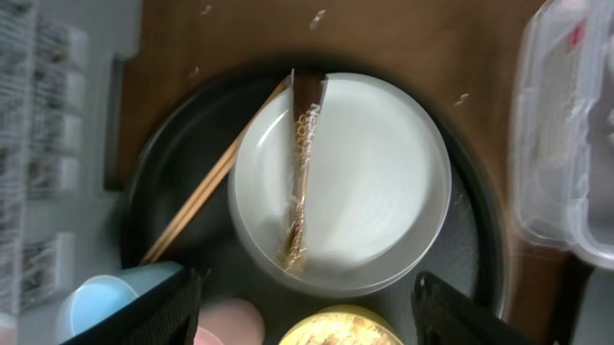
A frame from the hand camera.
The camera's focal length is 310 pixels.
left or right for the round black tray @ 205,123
Left
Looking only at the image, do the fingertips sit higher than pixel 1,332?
Yes
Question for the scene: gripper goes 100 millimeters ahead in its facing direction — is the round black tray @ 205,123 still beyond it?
Yes
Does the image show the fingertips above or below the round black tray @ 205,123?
Below
